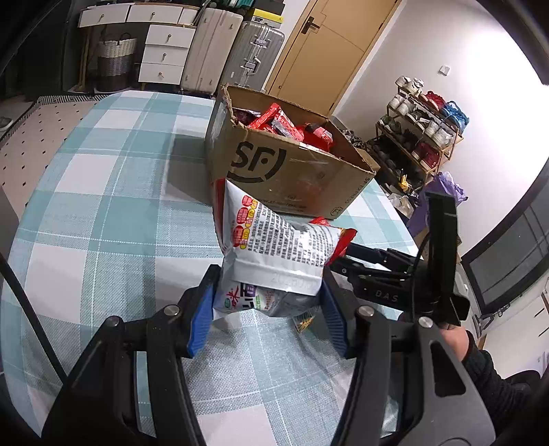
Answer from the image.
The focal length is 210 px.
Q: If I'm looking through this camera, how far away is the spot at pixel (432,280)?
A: about 14.7 cm
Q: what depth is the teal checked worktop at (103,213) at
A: about 20.4 cm
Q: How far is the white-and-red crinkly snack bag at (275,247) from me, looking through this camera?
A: about 9.7 cm
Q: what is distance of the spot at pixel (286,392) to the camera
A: about 16.3 cm
